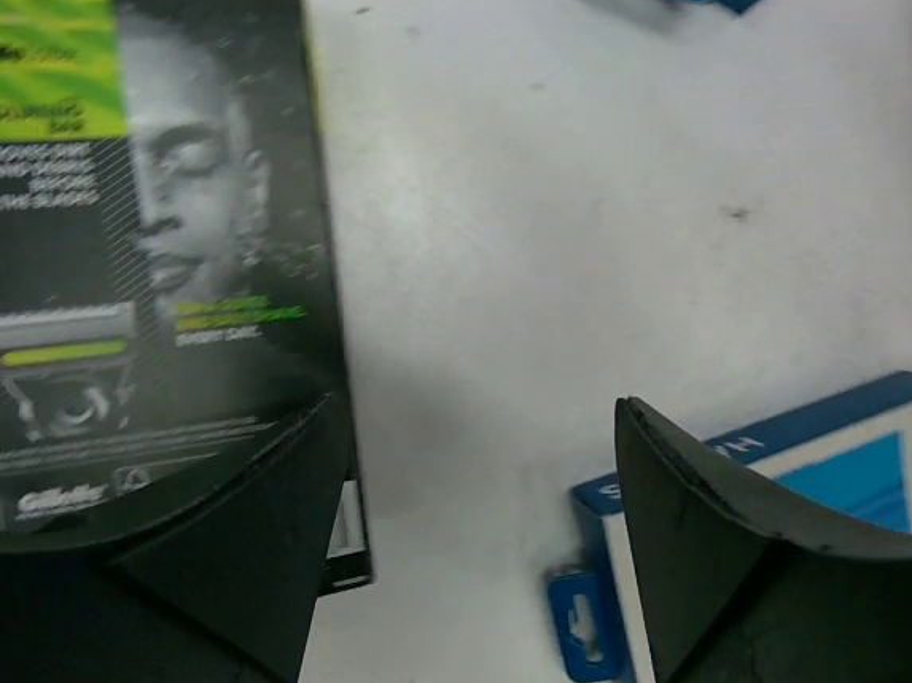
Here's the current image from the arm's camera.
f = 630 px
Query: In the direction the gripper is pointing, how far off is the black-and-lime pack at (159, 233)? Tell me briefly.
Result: 4.2 cm in the pointing direction.
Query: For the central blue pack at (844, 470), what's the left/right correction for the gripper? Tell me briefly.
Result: It's 15.0 cm right.
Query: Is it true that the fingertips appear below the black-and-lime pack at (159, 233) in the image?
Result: Yes.
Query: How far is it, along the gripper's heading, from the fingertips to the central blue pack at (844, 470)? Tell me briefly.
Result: I'd say 4.5 cm.
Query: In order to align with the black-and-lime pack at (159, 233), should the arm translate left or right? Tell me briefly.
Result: Easy: left.
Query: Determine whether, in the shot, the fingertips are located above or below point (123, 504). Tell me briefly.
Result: The fingertips appear above point (123, 504) in the shot.
